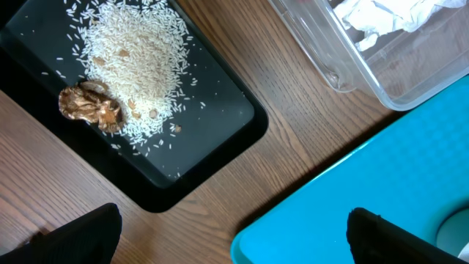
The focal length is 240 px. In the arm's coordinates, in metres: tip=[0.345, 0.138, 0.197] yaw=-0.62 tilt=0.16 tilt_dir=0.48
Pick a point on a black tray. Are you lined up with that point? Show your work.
Black tray: pixel (223, 127)
Where the gripper would land: (223, 108)
Error right in the picture ≈ 0.000 m
Error up in the picture ≈ -0.024 m
Picture right, in the arm's axes = (cos(yaw), sin(yaw)) = (cos(-0.62), sin(-0.62)) = (0.814, -0.581)
Picture up, in the arm's axes = (-sin(yaw), cos(yaw)) = (0.581, 0.814)
Move = error right × picture right + error up × picture up = 0.000 × (0.814, -0.581) + (-0.024) × (0.581, 0.814) = (-0.014, -0.020) m
New position = tip + move = (0.345, 0.138) + (-0.014, -0.020) = (0.331, 0.118) m
Distance to move = √((-0.014)² + (-0.020)²) = 0.024 m
Lined up (within 0.02 m)? 0.024 ≥ 0.02, so no
